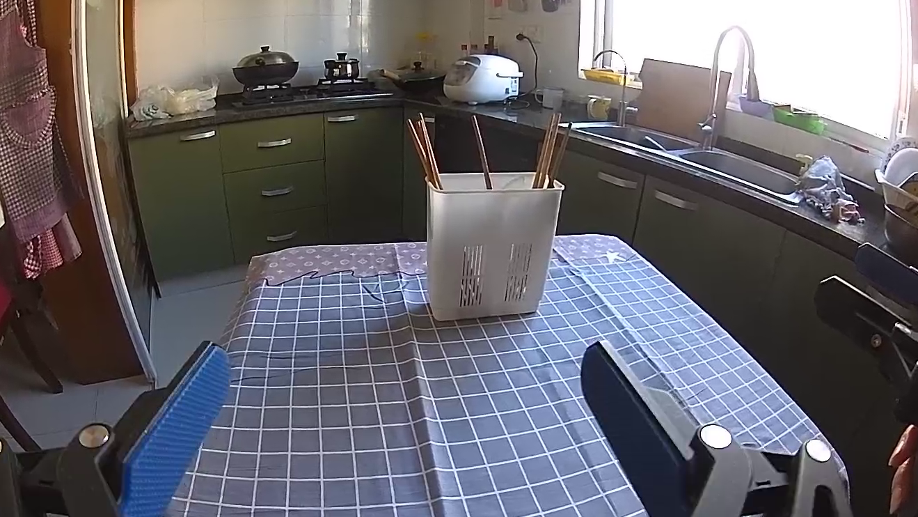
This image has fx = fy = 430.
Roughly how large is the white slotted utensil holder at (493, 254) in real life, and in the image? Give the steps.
Real size ≈ 16.4 cm
Edges: (495, 173), (495, 315)
Size in pixels = 315 - 173 = 142 px
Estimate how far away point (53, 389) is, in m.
1.08
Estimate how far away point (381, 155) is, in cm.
204.2
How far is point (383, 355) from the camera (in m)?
0.42
